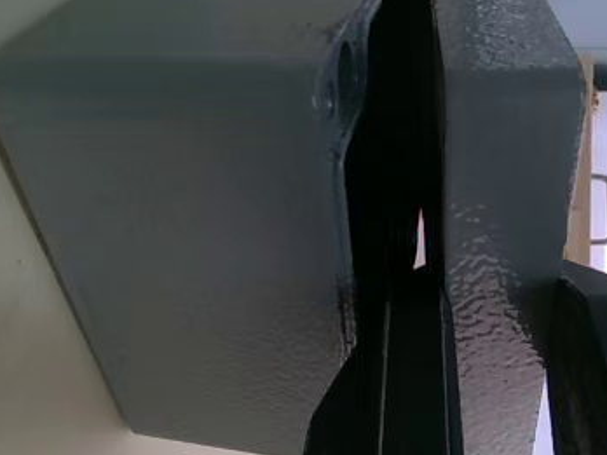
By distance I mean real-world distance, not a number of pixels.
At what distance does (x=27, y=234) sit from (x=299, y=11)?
0.043 meters

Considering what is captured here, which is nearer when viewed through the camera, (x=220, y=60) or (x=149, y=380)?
(x=220, y=60)

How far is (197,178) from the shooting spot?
0.266 feet

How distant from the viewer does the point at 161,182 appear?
8.3cm

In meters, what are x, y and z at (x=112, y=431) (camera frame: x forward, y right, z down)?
(0.107, -0.029, 0.031)

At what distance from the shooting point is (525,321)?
0.088m

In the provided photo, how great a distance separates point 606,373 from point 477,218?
0.93 inches

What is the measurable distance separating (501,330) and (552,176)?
0.024 metres

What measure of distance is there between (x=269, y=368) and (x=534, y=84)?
5.3 cm

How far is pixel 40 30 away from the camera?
3.35 inches

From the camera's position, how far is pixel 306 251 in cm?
8.5

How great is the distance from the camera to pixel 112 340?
0.101m

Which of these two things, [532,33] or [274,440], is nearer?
[532,33]

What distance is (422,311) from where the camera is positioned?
8.0 centimetres

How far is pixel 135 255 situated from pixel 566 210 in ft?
0.177

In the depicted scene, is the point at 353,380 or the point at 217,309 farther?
the point at 217,309

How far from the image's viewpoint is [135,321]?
97 mm

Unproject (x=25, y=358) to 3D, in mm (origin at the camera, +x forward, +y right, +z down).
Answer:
(88, -34, 16)

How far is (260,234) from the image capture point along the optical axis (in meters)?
0.084

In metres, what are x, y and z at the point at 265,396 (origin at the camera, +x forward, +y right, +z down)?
(0.102, -0.005, 0.025)

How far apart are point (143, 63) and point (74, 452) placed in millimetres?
56
